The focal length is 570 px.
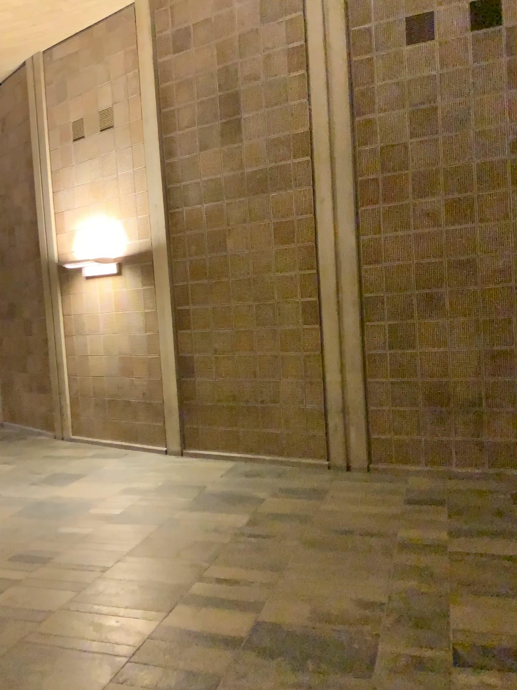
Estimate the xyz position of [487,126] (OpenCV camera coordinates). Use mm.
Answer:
(1844, -1688, 4582)

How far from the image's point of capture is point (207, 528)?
13.0 feet

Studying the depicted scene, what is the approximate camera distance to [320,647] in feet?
8.28

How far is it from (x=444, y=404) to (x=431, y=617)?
95.1 inches

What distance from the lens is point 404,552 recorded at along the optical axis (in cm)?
340

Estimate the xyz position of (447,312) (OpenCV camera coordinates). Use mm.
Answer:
(1594, -208, 4805)

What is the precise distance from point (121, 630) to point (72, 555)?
40.5 inches

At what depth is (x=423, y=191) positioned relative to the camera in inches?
189

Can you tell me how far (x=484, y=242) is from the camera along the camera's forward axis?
4.64 m

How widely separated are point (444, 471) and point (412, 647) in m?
2.56

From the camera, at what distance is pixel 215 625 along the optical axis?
274 cm

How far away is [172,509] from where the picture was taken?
4.34 meters

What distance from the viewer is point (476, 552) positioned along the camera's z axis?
3.34 meters

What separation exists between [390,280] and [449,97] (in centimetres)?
156

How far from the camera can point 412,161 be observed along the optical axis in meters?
4.84

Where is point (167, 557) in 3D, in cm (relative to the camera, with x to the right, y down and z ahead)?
(-56, 135, 351)

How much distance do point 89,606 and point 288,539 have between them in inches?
51.3
